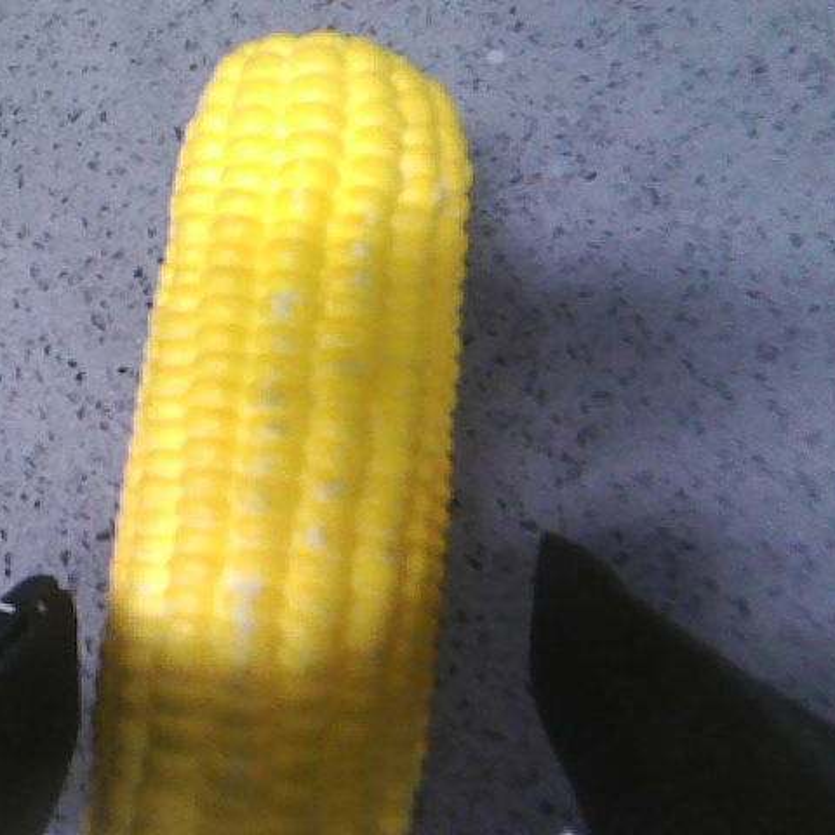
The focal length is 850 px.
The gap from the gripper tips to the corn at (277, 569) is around 1.5 centimeters.
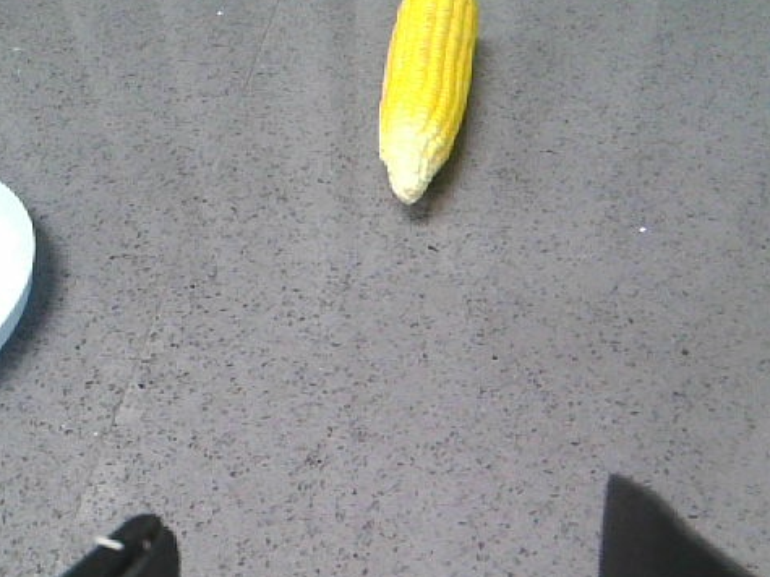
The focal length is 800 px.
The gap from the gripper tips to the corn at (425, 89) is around 33.5 centimeters.
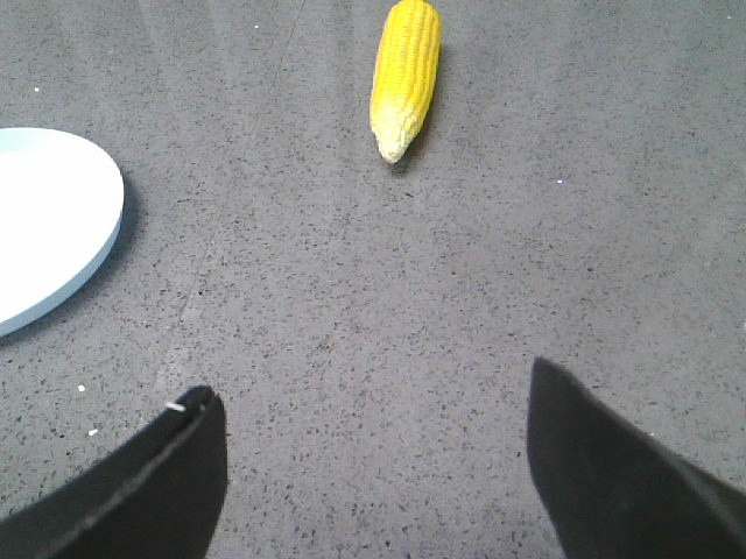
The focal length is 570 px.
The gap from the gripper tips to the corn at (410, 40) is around 38.2 centimeters.
